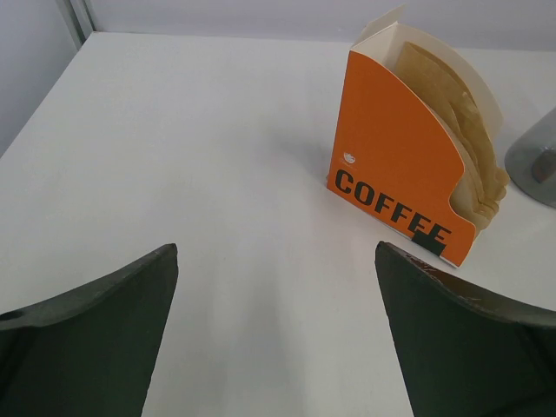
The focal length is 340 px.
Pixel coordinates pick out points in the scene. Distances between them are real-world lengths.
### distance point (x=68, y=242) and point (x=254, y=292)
15.0 cm

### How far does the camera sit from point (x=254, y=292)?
24.5 cm

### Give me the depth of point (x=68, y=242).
26.1 cm

